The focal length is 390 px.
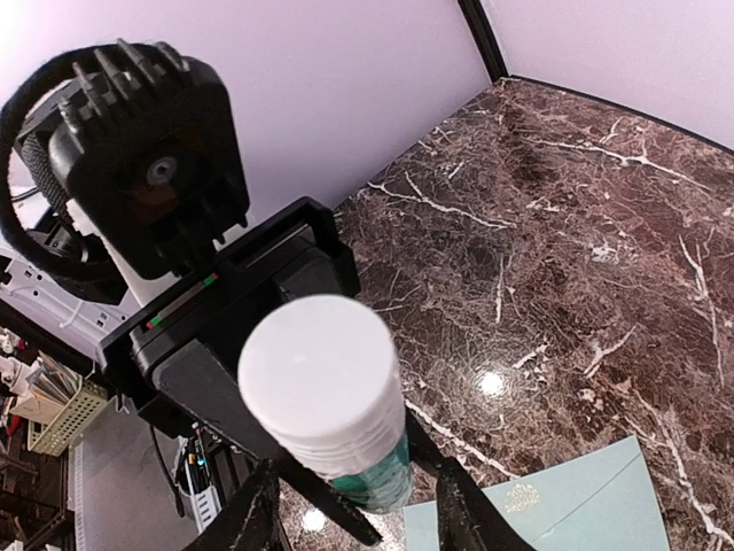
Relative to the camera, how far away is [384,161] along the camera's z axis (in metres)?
0.71

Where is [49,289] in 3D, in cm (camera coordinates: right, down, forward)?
(-34.6, 1.5, 35.1)

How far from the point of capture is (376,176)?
26.10 inches

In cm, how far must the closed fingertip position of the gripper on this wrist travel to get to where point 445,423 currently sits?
29.1

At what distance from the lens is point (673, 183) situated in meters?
0.36

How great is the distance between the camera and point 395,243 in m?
0.54

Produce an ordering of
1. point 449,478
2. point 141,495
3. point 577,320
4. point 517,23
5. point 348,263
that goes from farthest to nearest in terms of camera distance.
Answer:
point 517,23, point 141,495, point 577,320, point 348,263, point 449,478

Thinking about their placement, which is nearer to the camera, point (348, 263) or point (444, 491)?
point (444, 491)

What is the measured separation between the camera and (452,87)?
2.261 feet

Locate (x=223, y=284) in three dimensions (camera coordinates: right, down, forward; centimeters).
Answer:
(-4.4, 0.3, 12.4)

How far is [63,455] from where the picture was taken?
680 millimetres

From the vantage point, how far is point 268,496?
0.08m

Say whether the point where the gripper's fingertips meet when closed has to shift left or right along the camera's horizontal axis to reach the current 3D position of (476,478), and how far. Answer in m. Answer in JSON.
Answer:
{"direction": "right", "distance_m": 0.107}

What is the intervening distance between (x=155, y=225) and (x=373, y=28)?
2.084ft

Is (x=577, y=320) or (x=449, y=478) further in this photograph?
(x=577, y=320)

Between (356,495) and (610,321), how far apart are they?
34.6cm

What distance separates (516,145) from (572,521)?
493 millimetres

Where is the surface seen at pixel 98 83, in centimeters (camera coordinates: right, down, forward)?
(-4.8, -3.6, 5.6)

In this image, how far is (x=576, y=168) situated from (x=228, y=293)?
48.8cm

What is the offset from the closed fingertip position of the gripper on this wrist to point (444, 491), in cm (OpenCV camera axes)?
(2.0, -0.2, -1.3)

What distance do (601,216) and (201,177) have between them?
0.45 m

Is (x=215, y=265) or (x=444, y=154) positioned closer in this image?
(x=215, y=265)

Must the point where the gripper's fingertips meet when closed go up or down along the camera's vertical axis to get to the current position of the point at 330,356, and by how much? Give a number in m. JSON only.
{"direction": "up", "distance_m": 0.041}

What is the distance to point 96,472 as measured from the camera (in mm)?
581

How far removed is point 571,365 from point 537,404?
0.161ft

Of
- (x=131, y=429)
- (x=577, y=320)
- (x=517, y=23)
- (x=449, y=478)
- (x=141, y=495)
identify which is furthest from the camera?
(x=131, y=429)

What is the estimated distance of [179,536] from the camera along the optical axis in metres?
0.41
